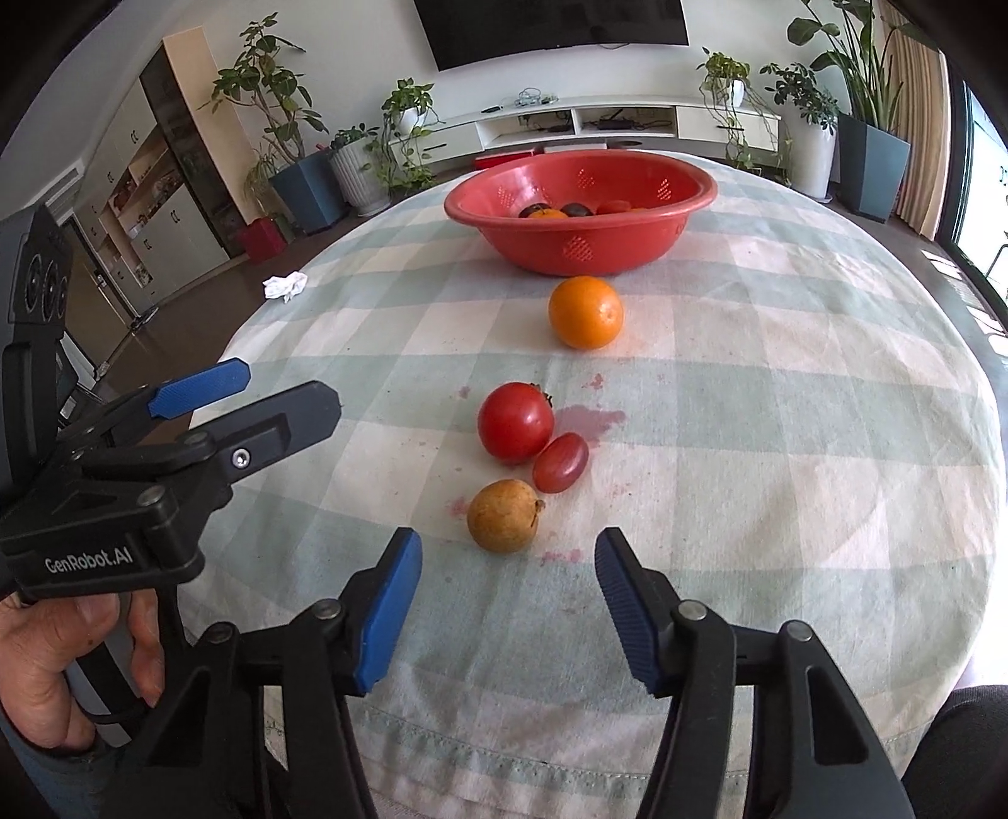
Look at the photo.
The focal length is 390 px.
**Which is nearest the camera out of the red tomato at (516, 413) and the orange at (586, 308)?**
It looks like the red tomato is nearer.

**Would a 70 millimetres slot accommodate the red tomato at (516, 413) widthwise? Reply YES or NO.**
YES.

